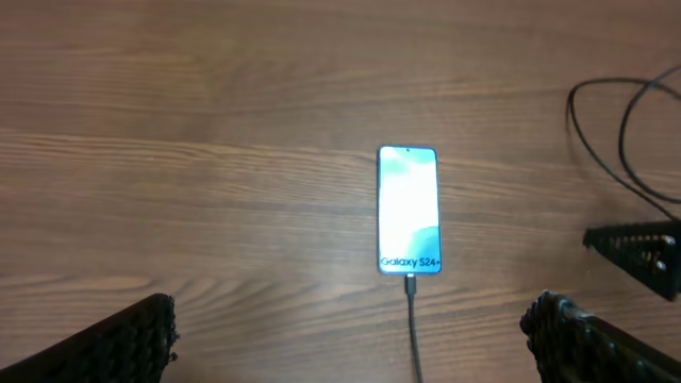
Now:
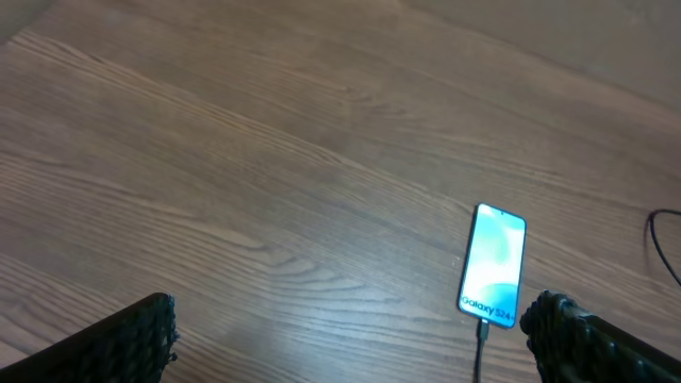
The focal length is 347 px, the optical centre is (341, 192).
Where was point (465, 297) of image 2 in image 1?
[384, 258]
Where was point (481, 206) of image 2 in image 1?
[383, 150]
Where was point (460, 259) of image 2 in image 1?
[372, 217]
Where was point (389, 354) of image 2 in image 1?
[319, 344]
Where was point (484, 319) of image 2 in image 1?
[410, 273]
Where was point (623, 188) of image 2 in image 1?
[537, 72]
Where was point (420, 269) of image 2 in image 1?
[331, 244]
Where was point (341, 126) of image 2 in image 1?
[199, 108]
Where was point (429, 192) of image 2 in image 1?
[321, 152]
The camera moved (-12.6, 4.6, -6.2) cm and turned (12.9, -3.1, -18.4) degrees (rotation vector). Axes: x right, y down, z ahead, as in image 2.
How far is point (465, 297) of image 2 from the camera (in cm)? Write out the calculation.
In image 1: (384, 258)
Lens distortion: small
With the camera's turn undone = (384, 258) rotated by (-12.9, 3.1, 18.4) degrees = (369, 358)
Parallax in x = 369 − 465 = -96 px
Pixels from centre = 369 − 341 = 28 px
Depth = (focal length × move right − pixels from centre × move ahead) / parallax = (347 × (-12.6) − 28 × (-6.2)) / (-96) = (-4372.2 − (-173.6)) / (-96) = -4198.6 / (-96) = 43.7 cm
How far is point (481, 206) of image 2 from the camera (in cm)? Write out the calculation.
In image 1: (383, 150)
Lens distortion: small
With the camera's turn undone = (383, 150) rotated by (-12.9, 3.1, 18.4) degrees = (401, 246)
Parallax in x = 401 − 481 = -80 px
Pixels from centre = 401 − 341 = 60 px
Depth = (focal length × move right − pixels from centre × move ahead) / parallax = (347 × (-12.6) − 60 × (-6.2)) / (-80) = (-4372.2 − (-372)) / (-80) = -4000.2 / (-80) = 50.0 cm
